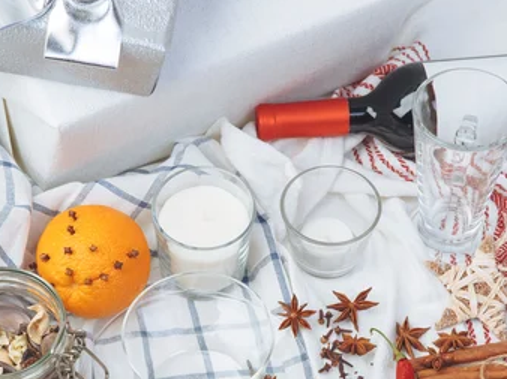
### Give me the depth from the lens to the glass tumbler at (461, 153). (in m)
roughly 1.124 meters

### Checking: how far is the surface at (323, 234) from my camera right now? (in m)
roughly 1.166 meters

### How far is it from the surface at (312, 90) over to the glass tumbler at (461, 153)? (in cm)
roughly 15.2 centimeters

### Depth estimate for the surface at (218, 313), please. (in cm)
roughly 113.0 centimeters

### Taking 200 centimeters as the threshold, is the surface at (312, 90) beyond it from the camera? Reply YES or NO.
NO

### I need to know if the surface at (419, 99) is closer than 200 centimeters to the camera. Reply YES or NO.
YES

